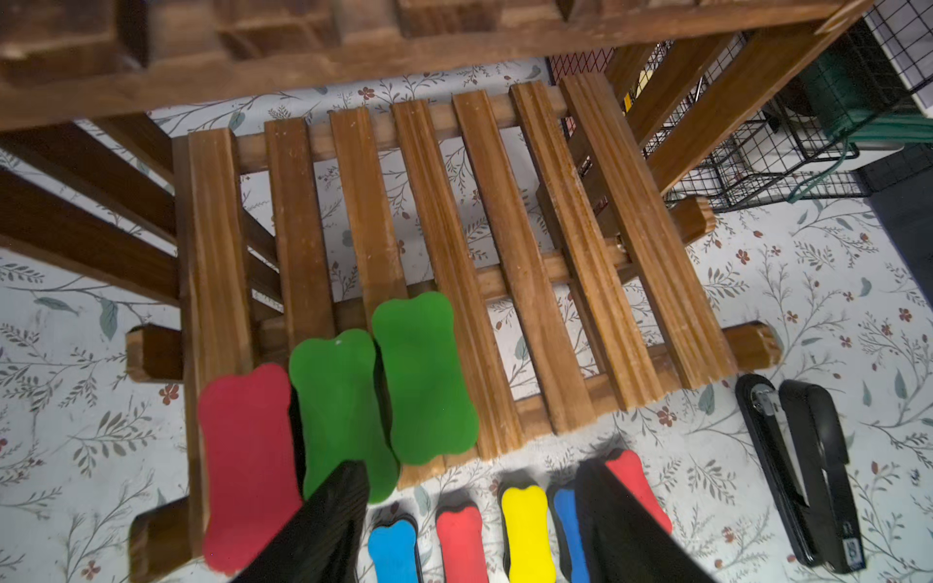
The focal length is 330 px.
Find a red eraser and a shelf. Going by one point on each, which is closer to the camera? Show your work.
Red eraser: at (247, 470), depth ≈ 13.0 cm
Shelf: at (530, 253), depth ≈ 18.8 cm
Comparison: 13.0 < 18.8
Closer: red eraser
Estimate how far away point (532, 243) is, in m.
0.189
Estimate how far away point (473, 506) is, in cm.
26.9
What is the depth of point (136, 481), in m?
0.268
